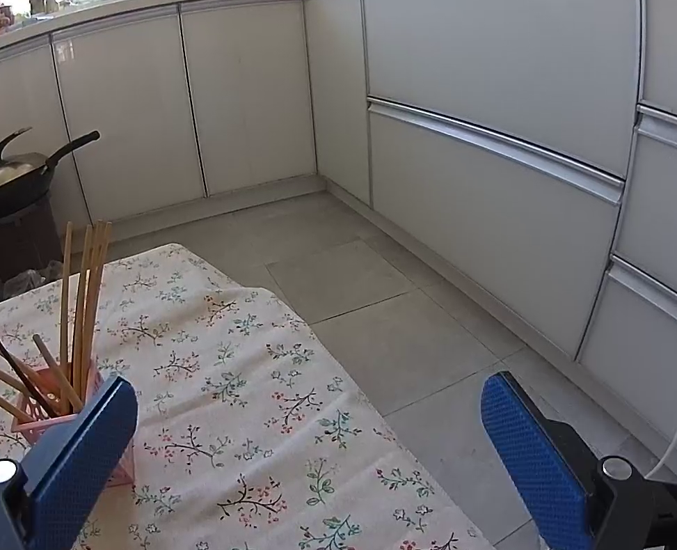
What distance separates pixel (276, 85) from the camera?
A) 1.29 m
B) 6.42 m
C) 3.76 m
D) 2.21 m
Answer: A
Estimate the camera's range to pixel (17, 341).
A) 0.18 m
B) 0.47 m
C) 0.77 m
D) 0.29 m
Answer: B
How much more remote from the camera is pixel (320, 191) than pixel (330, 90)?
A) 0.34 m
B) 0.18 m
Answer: A
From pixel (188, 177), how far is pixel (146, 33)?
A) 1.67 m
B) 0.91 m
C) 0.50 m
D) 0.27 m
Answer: C
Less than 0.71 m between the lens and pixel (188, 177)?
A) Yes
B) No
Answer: B
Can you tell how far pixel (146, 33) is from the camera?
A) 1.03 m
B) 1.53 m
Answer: A
